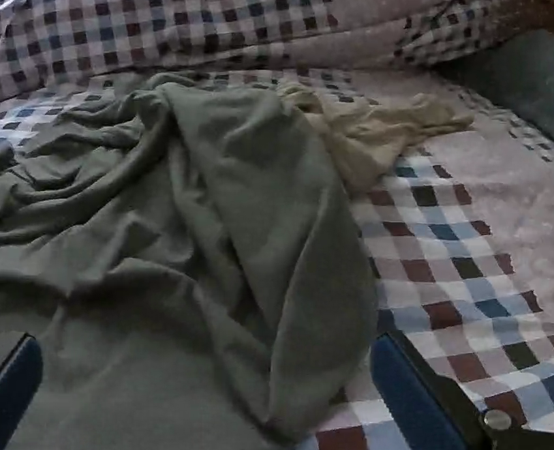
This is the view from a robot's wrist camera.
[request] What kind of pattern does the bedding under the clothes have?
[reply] It has a checked pattern in dark red-brown, blue and white.
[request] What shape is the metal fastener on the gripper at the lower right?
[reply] Round
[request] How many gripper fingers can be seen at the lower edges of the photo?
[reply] Two gripper fingers are visible, one on each side.
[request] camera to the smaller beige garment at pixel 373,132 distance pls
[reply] The depth at the smaller beige garment at pixel 373,132 is 45.3 cm.
